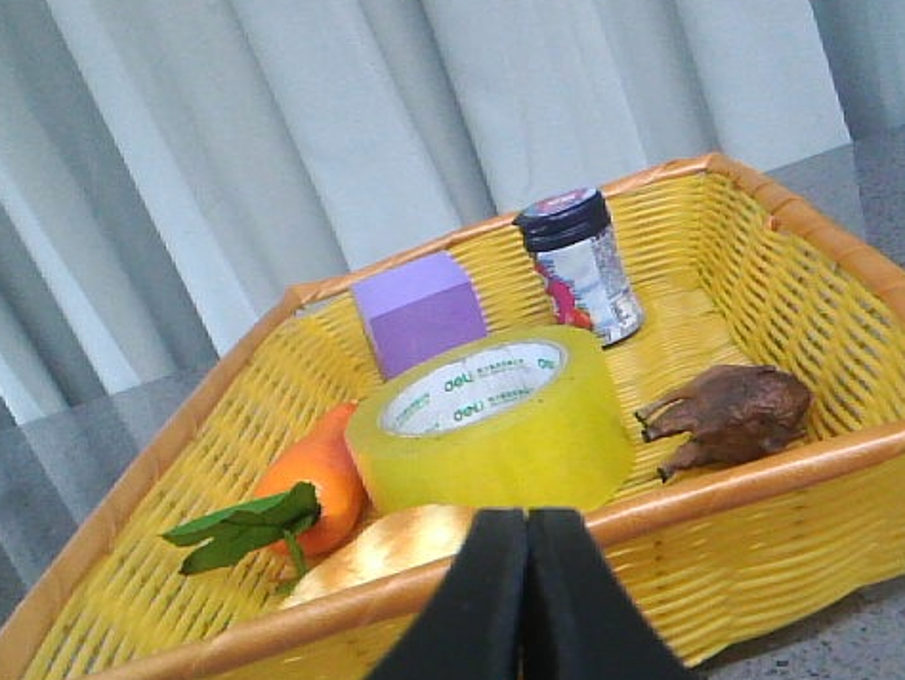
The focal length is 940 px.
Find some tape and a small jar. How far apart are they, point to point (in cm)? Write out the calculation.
Tape: pixel (505, 421), depth ≈ 33.8 cm
Small jar: pixel (569, 230), depth ≈ 47.2 cm
Difference across the image ≈ 9.0 cm
Depth difference = 47.2 - 33.8 = 13.4 cm
Straight-line distance = √(difference across the image² + depth difference²) = √(9.0² + 13.4²) = 16.1 cm
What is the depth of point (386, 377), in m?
0.504
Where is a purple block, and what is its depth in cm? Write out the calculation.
Location: (420, 310)
Edge pixels: (367, 332), (472, 290)
Apparent size = √((472 - 367)² + (332 - 290)²) = 113 px
Actual size ≈ 5.8 cm
Distance from the camera = focal length · actual size / apparent size = 940 · 5.8 / 113 = 48.2 cm
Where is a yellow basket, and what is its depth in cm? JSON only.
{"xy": [153, 669], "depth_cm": 23.0}
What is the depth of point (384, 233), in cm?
74.7
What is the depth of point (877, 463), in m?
0.216
